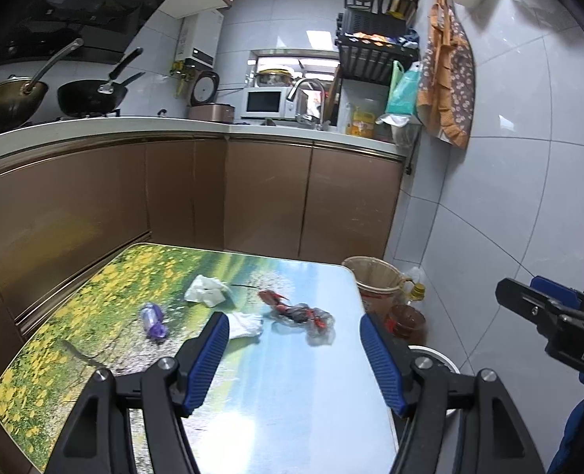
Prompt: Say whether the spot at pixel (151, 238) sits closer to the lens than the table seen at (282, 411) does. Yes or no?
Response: No.

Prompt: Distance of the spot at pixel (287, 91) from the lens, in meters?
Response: Depth: 1.479 m.

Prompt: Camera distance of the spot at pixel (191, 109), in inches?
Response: 55.2 in, roughly.

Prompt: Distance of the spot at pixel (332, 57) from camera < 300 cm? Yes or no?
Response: Yes.

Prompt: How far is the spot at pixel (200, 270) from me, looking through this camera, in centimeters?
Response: The depth is 49.5 cm.

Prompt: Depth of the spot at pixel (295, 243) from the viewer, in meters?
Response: It's 1.310 m away.

